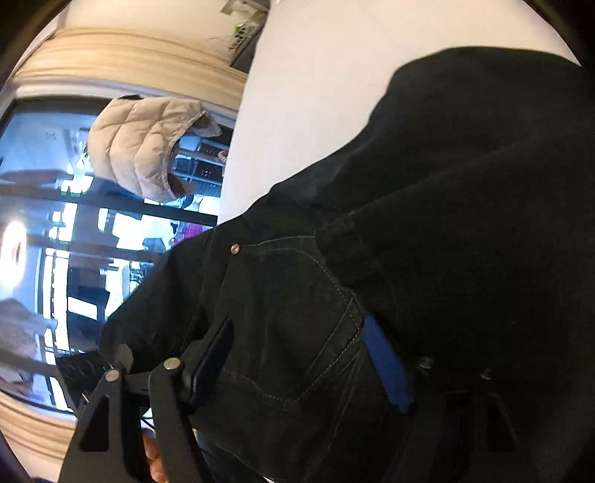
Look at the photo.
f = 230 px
Operator: Distance of point (219, 103) from the lens?
Robot: roughly 1.127 m
Operator: What's the camera's distance to point (230, 168)?
Robot: roughly 0.355 m
Operator: How far is point (161, 105) from where the picture was taken?
Robot: roughly 0.672 m
